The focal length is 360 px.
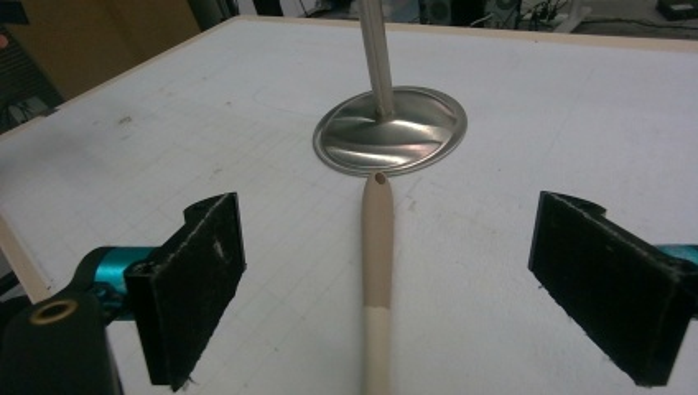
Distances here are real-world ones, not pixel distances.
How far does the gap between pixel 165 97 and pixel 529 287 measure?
0.524 meters

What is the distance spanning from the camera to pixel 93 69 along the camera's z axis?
5.524ft

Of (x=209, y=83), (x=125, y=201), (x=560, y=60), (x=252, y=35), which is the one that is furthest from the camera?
(x=252, y=35)

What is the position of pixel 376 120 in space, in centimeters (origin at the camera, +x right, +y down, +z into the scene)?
(2.6, -7.3, 34.3)

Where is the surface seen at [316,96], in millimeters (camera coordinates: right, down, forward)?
(-38, -120, 425)

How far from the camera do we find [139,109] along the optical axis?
1.668ft

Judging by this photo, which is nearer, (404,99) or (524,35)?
(404,99)

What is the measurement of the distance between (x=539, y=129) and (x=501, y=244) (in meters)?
0.131

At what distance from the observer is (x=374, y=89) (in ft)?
1.050

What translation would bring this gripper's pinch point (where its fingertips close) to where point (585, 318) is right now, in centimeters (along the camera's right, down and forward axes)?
(4.2, 2.0, -3.6)

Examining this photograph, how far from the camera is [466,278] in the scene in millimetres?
217

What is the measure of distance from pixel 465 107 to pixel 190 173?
11.05 inches

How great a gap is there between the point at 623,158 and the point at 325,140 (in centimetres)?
24.0

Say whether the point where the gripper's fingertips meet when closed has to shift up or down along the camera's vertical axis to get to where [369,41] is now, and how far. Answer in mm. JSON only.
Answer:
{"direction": "up", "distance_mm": 131}

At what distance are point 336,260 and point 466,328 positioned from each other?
0.093m

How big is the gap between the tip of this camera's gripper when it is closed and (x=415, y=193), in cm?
17.0

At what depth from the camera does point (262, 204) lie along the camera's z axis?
303 mm

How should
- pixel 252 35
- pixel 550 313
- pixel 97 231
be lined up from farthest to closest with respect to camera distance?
pixel 252 35 → pixel 97 231 → pixel 550 313

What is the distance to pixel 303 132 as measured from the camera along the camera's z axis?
37.3 centimetres

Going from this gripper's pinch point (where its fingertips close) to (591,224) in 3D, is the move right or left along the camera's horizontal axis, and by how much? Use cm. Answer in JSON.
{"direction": "right", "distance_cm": 4.2}

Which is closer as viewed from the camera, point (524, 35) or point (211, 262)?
point (211, 262)

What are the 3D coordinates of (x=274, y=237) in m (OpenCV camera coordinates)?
(-0.057, 0.031, 0.274)

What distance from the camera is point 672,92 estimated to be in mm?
301

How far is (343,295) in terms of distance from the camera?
226mm

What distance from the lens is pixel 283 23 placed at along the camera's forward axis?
657mm

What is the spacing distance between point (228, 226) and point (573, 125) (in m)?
0.308

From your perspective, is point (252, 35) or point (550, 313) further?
point (252, 35)
